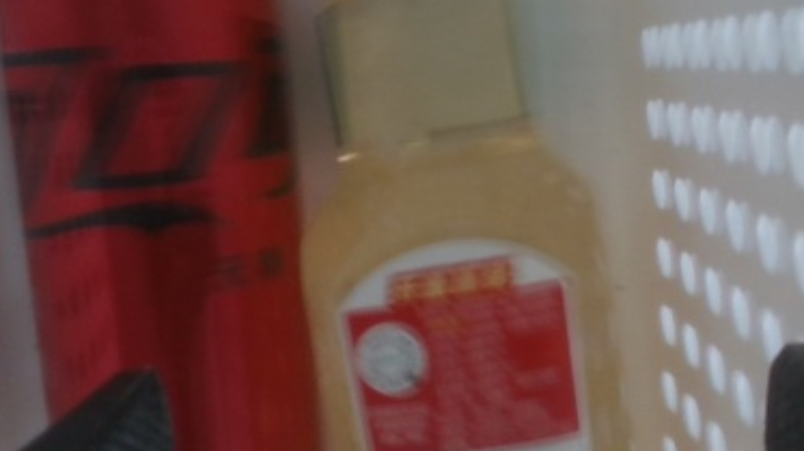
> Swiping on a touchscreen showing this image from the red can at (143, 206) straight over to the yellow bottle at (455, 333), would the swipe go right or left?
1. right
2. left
1
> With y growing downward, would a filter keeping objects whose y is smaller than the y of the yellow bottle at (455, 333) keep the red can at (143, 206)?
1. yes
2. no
1
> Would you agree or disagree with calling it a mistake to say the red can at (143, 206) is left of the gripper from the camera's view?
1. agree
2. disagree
2
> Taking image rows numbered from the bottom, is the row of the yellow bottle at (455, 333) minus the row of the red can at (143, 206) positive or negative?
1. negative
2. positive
1
